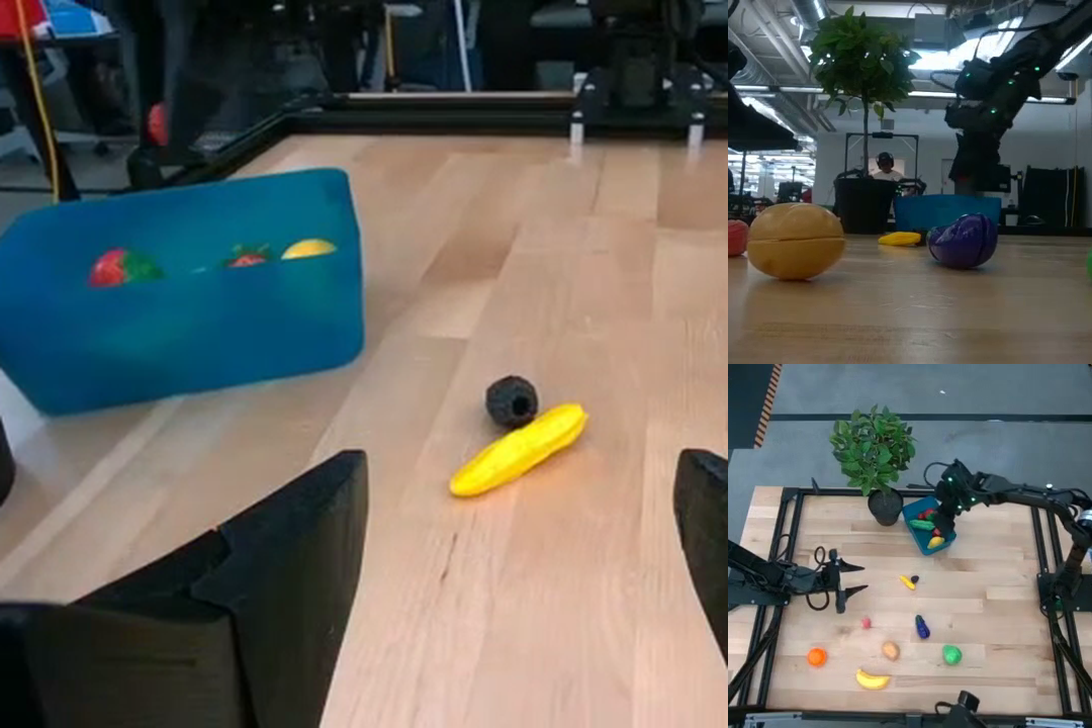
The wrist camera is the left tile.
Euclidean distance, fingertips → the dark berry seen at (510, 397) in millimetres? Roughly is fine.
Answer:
168 mm.
